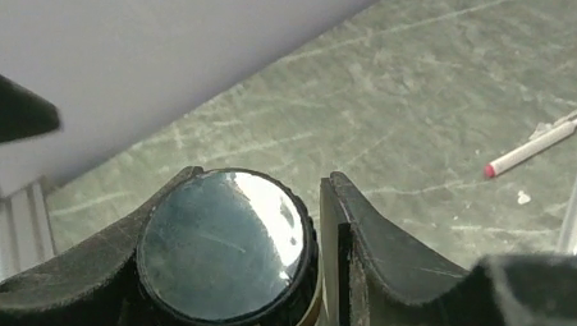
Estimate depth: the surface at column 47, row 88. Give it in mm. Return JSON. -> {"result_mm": 610}
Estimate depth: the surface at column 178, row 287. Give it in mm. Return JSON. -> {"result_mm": 86}
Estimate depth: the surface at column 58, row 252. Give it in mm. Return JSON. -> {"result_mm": 628}
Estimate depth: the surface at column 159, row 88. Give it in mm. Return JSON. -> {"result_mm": 676}
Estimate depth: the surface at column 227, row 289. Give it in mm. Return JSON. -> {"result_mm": 85}
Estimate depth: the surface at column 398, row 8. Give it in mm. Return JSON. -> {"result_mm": 686}
